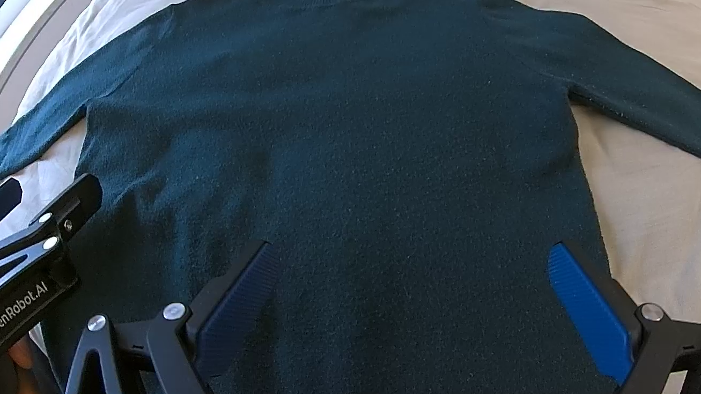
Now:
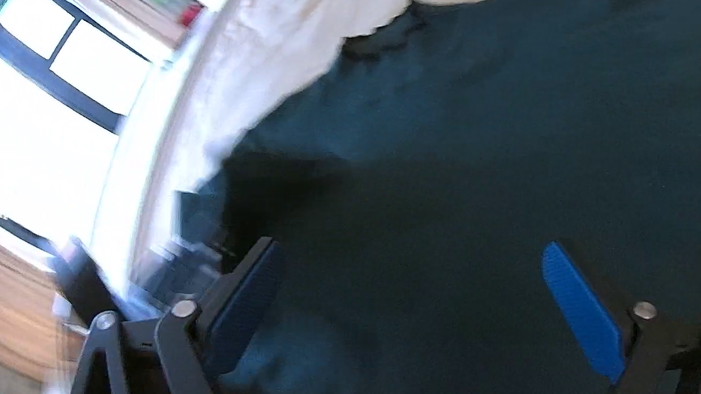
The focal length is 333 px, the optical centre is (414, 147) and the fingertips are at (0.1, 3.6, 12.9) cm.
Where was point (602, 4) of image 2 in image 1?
[475, 0]
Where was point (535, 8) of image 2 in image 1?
out of view
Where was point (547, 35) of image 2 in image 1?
[435, 3]
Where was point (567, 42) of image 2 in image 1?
[446, 9]
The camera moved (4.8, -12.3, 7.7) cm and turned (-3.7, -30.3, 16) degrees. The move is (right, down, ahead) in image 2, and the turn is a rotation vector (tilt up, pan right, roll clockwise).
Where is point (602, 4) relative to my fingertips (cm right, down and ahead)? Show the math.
Match in image 1: (475, 0)
Lens distortion: noticeable, but triangulation still works here
Corrected for the turn = (475, 0) rotated by (3.7, 30.3, -16) degrees = (636, -112)
Shift in y = -112 − 4 = -116 px
Pixels from centre = -112 − 147 = -259 px
Depth = (focal length × move down − pixels from centre × move ahead) ÷ shift = (333 × (-12.3) − (-259) × 7.7) ÷ (-116) = (-4095.9 − (-1994.3)) ÷ (-116) = -2101.6 ÷ (-116) = 18.1 cm
Right of the camera ≈ 12.5 cm
Down from the camera ≈ -9.5 cm
Offset = (right, down, depth) − fingertips = (12.5, -9.5, 18.1) − (0.1, 3.6, 12.9) = (12.4, -13.1, 5.2) cm
Would the fingertips close on that exact spot? no
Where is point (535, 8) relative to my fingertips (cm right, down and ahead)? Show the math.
Match in image 1: out of view, so can't triangulate
Depth ≈ 21.6 cm
Right of the camera ≈ 8.8 cm
Down from the camera ≈ -10.2 cm
Offset = (right, down, depth) − fingertips = (8.8, -10.2, 21.6) − (0.1, 3.6, 12.9) = (8.7, -13.8, 8.7) cm
Would the fingertips close on that exact spot? no
